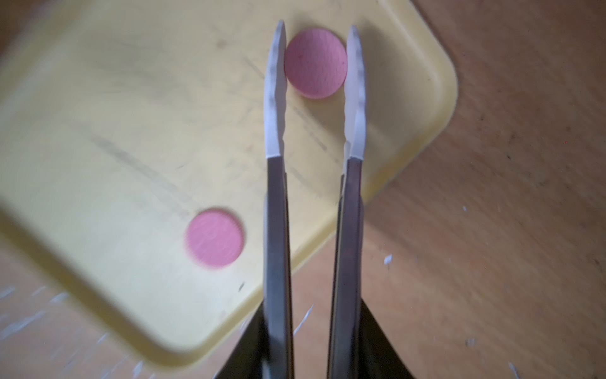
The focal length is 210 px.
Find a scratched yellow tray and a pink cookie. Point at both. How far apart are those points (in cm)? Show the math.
Scratched yellow tray: pixel (131, 82), depth ≈ 14.8 cm
Pink cookie: pixel (314, 56), depth ≈ 14.4 cm
Offset across the image ≈ 12.9 cm
Depth offset = 14.8 − 14.4 = 0.4 cm
Distance = √(offset across the image² + depth offset²) = √(12.9² + 0.4²) = 12.9 cm
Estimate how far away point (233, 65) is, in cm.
15.0
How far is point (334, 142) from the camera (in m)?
0.160
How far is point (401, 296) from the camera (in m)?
0.180
